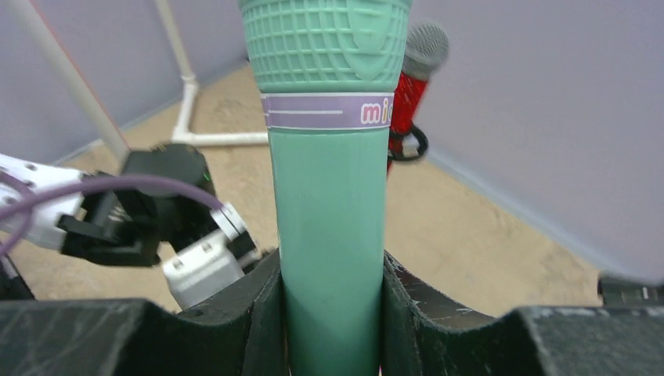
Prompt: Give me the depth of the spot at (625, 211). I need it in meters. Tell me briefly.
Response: Seen from the camera, the spot at (625, 211) lies at a depth of 0.565 m.

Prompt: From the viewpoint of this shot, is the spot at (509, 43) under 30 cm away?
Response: no

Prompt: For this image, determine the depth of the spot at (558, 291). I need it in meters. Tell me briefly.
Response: The estimated depth of the spot at (558, 291) from the camera is 0.598 m.

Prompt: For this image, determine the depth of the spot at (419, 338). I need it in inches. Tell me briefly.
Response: The distance from the camera to the spot at (419, 338) is 2.5 in.

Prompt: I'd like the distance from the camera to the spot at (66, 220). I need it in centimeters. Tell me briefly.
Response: The spot at (66, 220) sits 27.8 cm from the camera.

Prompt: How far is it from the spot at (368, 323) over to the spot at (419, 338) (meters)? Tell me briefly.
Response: The spot at (368, 323) and the spot at (419, 338) are 0.045 m apart.

